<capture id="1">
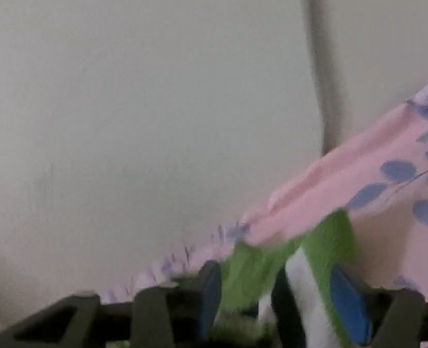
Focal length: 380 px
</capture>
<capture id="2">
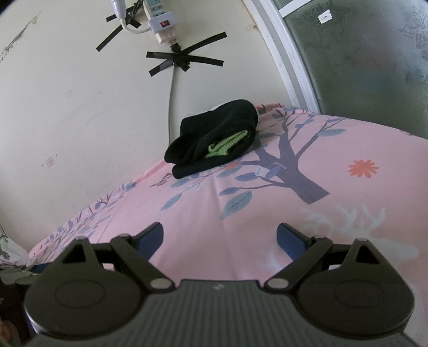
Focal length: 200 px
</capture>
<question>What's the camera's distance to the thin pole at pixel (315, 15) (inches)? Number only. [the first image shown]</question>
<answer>12.7</answer>
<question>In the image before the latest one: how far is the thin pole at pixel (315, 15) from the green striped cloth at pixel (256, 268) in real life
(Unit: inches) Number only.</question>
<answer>9.3</answer>
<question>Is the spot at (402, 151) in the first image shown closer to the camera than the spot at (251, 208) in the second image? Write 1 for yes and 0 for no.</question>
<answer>0</answer>
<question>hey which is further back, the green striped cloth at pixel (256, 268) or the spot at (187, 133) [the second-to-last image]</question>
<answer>spot at (187, 133)</answer>
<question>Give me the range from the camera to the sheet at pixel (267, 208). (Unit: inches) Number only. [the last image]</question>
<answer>7.8</answer>
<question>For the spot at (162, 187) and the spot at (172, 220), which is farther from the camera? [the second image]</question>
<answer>spot at (162, 187)</answer>
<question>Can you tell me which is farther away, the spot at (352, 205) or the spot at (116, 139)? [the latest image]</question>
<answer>spot at (116, 139)</answer>
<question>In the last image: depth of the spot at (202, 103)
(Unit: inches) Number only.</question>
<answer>20.6</answer>
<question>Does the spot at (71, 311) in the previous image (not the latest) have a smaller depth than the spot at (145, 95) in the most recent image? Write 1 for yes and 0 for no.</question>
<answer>1</answer>
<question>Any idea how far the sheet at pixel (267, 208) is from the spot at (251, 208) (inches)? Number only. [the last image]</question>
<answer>0.8</answer>
